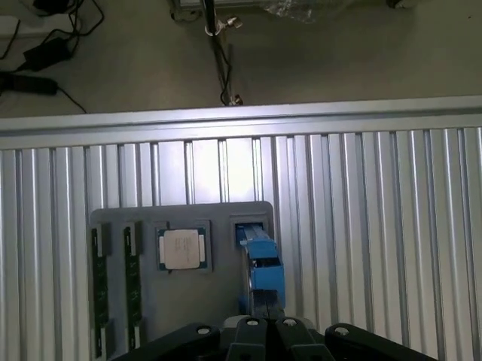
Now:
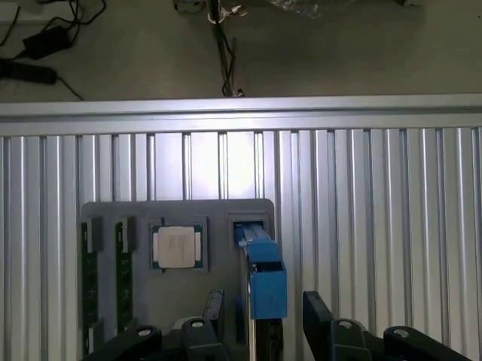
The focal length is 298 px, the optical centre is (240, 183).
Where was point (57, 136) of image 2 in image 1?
[66, 147]
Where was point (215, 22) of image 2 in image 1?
[212, 34]
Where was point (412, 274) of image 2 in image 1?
[406, 269]
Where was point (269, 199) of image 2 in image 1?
[268, 201]
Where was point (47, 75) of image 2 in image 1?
[49, 86]
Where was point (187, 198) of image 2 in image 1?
[191, 202]
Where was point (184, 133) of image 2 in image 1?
[185, 141]
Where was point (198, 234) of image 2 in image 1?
[202, 236]
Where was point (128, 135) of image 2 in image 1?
[133, 145]
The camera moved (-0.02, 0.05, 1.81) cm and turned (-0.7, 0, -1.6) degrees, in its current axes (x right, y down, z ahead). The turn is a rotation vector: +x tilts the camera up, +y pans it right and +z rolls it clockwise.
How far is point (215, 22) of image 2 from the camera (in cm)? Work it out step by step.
In image 1: (212, 34)
Lens distortion: small
Corrected for the turn = (212, 34) rotated by (0.7, 0, 1.6) degrees = (216, 29)
Parallax in y = 29 - 22 = 7 px, too small to triangulate
Depth by eye: about 40.2 cm
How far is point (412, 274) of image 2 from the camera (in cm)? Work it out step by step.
In image 1: (406, 269)
Lens distortion: small
Corrected for the turn = (406, 269) rotated by (0.7, 0, 1.6) degrees = (403, 270)
Parallax in x = 403 - 412 = -9 px, too small to triangulate
Depth by eye: about 31.8 cm
